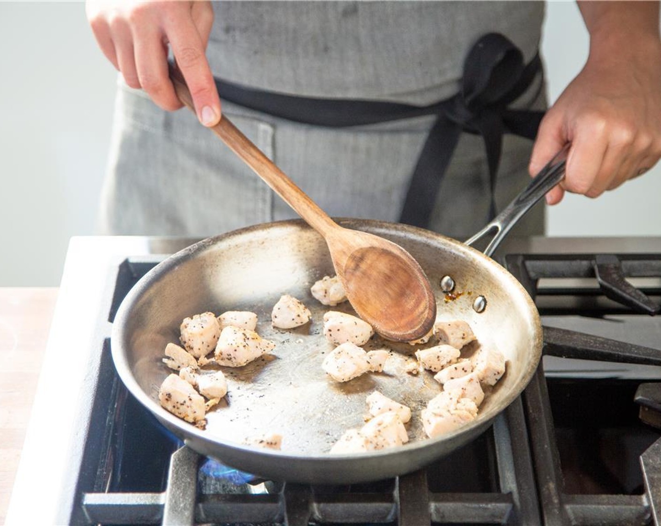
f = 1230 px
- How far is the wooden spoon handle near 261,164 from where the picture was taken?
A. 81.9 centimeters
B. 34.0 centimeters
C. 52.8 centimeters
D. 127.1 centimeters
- A
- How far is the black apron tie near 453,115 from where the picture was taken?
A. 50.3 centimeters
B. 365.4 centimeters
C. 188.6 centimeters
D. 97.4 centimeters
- D
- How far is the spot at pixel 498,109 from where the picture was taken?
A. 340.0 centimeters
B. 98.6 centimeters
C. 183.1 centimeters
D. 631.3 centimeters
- B
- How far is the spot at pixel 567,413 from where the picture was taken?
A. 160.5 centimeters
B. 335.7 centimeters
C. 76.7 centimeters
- C
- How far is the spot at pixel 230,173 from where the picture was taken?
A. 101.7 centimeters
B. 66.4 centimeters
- A
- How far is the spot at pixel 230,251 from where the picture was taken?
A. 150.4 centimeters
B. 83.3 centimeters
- B
